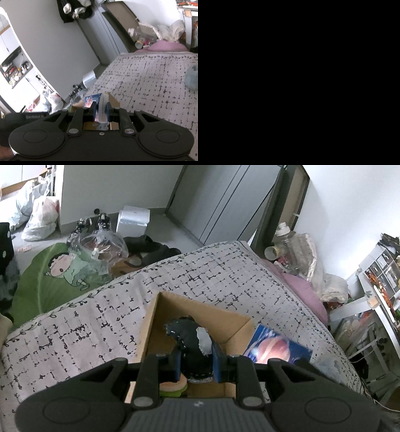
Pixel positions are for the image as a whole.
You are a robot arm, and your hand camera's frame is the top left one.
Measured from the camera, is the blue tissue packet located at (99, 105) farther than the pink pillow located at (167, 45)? No.
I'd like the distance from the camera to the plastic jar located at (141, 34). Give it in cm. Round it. Roughly 60 centimetres.
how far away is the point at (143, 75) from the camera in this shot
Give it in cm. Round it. 37 centimetres, roughly.
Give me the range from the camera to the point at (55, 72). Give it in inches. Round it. It's about 47 inches away.
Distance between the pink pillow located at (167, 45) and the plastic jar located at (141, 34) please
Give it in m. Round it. Close to 0.25 metres.
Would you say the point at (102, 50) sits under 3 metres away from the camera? Yes.
